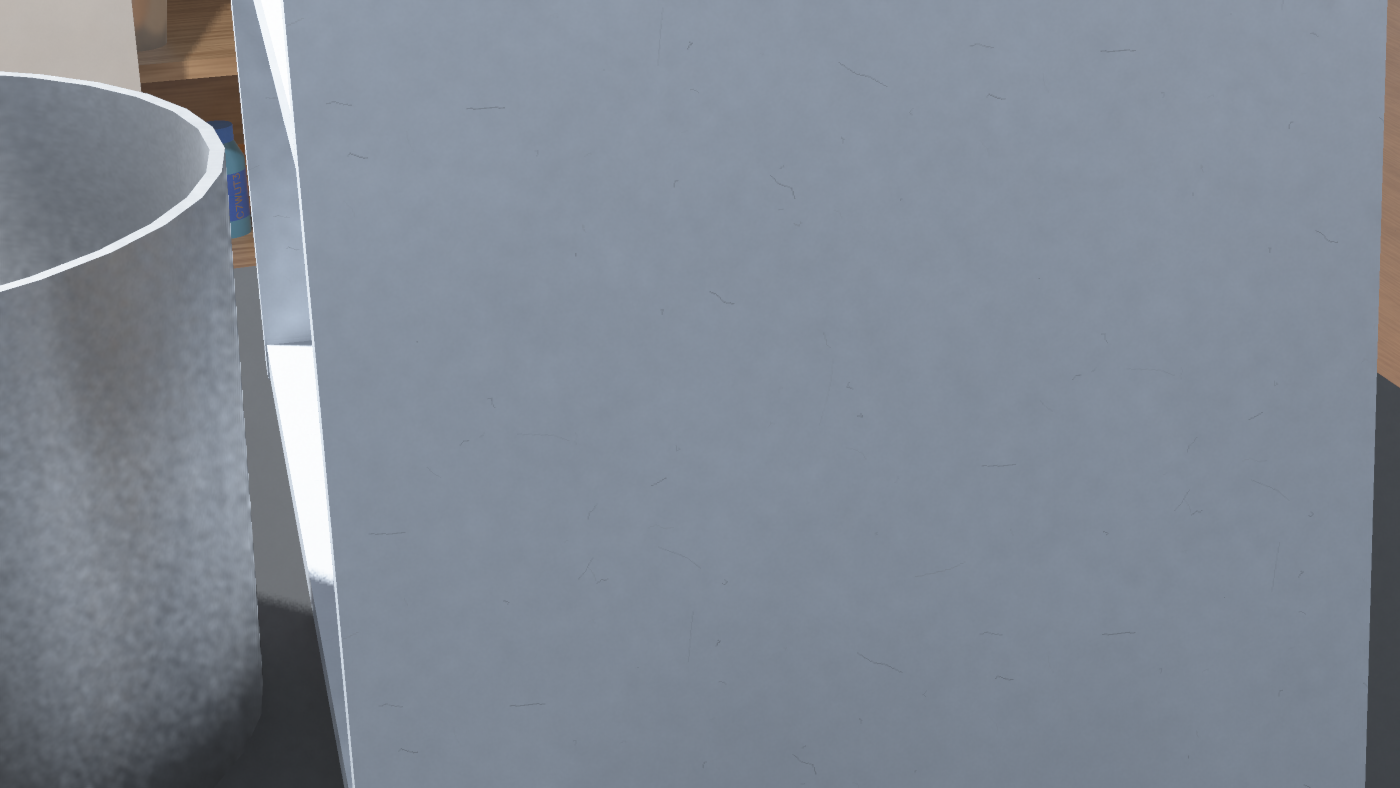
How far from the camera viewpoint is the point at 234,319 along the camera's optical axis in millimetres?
630

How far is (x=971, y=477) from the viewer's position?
554 millimetres

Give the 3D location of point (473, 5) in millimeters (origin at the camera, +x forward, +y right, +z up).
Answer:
(511, -36, 62)

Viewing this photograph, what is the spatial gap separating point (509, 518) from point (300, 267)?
12.25 inches

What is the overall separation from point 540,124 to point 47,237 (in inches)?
8.58

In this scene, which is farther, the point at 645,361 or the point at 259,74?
the point at 259,74

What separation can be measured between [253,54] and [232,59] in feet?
5.779

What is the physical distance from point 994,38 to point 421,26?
9.5cm

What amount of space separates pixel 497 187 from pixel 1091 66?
0.102 metres

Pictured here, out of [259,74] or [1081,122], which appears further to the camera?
[259,74]

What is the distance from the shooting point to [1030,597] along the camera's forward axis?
56.4 centimetres

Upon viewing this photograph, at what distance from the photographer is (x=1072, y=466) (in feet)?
1.828

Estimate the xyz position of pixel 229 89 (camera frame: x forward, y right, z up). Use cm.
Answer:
(284.1, -42.0, 27.2)

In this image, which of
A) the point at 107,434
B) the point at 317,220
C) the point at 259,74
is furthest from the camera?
the point at 259,74

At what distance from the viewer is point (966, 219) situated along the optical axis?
53.8cm

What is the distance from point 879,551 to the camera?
21.88 inches

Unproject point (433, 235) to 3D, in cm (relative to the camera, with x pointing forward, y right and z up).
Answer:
(52.2, -4.4, 2.6)

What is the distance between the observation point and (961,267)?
0.541m

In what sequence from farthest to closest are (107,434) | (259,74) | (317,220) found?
(259,74)
(107,434)
(317,220)

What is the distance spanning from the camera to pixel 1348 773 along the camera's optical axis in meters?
0.588

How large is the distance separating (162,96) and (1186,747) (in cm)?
234.6

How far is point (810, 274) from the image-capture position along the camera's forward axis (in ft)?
1.760
